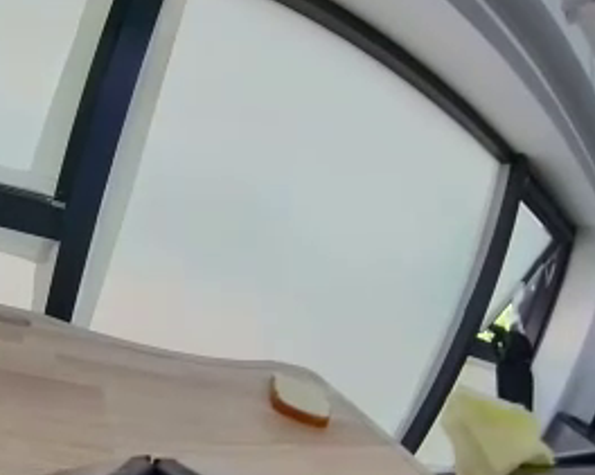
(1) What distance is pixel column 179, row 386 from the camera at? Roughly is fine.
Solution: around 0.45 meters
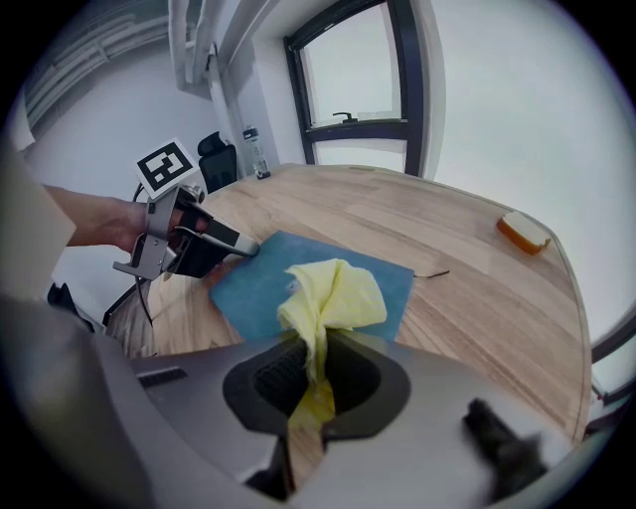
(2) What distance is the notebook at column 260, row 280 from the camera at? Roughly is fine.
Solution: around 0.17 meters
